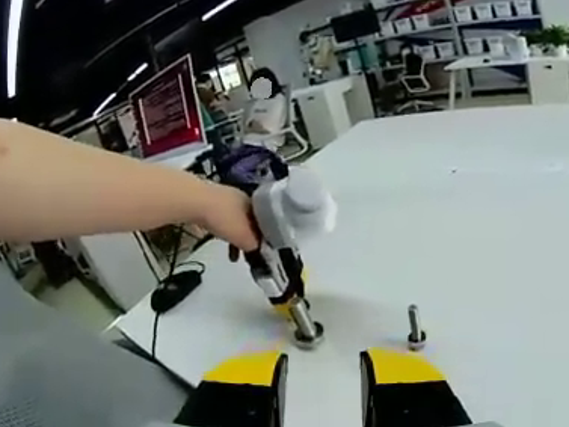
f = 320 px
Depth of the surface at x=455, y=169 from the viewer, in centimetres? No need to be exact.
62 centimetres
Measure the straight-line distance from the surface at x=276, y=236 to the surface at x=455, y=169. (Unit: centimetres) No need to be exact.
50 centimetres
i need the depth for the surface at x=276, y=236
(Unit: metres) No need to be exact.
0.31 metres
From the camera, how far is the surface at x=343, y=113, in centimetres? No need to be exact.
371 centimetres
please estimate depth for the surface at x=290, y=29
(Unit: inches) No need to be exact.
209 inches
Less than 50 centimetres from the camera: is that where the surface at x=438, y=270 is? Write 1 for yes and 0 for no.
1
